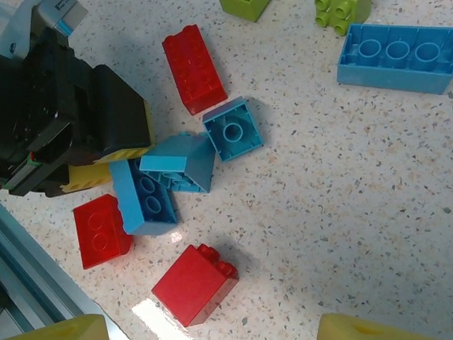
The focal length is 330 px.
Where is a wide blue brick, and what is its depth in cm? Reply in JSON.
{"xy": [399, 58], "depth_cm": 20.7}
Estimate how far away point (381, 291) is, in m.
0.19
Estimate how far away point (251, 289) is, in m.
0.22
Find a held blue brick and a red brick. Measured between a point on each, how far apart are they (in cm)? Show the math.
Held blue brick: at (146, 200), depth ≈ 22.7 cm
Red brick: at (195, 285), depth ≈ 19.7 cm
Gap across the image ≈ 6.1 cm
Depth gap = 22.7 - 19.7 = 3.0 cm
Distance = √(gap across the image² + depth gap²) = √(6.1² + 3.0²) = 6.8 cm
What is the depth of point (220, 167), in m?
0.24
